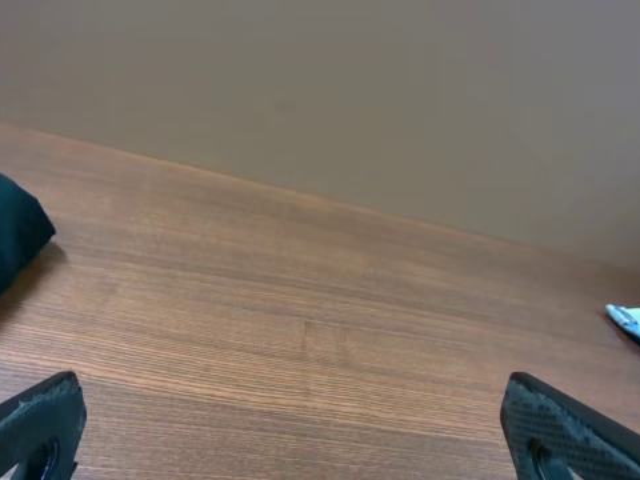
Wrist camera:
Of the surface at (544, 120) and the surface at (388, 432), which sits deeper in the scene?
the surface at (544, 120)
For the surface at (400, 162) and the surface at (152, 68), whose distance to the camera is larger?
the surface at (400, 162)
Are the camera and the surface at (540, 208) separated by more than 100 cm?
no
